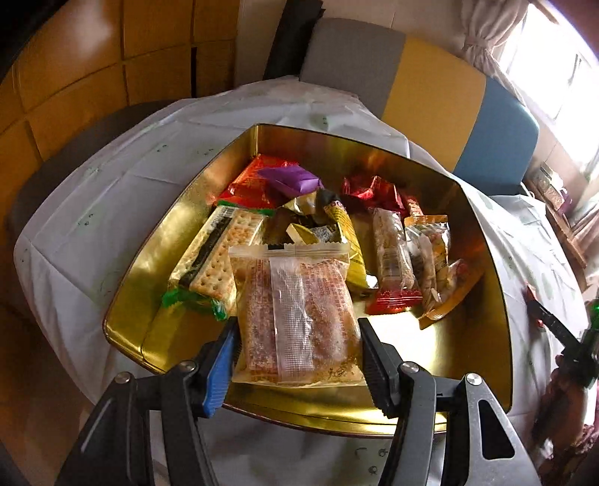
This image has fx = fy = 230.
- How far does the camera sit from the surface at (441, 323), in cm?
- The depth is 17 centimetres.
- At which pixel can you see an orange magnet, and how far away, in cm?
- I don't see the orange magnet anywhere in the frame.
- Depth of the gold tin seen at (483, 299) from the viewer, in cm?
- The camera is 16 centimetres from the gold tin seen at (483, 299).
